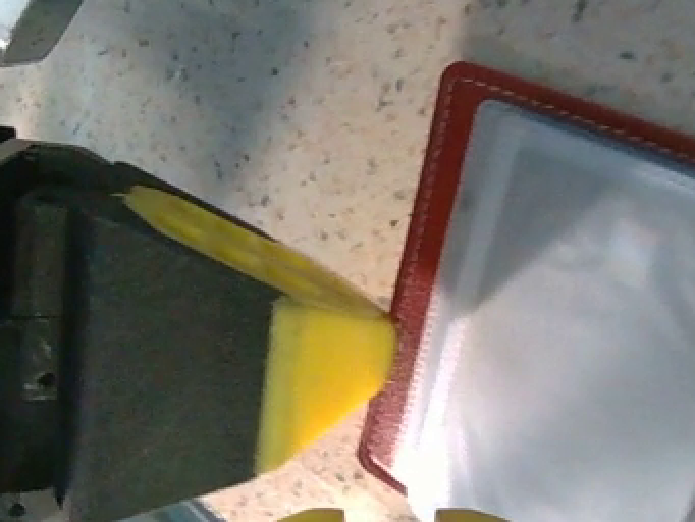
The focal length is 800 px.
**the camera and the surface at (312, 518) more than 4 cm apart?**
Yep

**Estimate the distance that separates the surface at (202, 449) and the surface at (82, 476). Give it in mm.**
21 mm

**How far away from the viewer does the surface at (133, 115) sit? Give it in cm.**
25.6 cm

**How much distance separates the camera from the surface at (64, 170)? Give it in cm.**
15.4 cm

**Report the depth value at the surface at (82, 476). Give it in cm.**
14.2 cm

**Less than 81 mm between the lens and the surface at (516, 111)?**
Nope

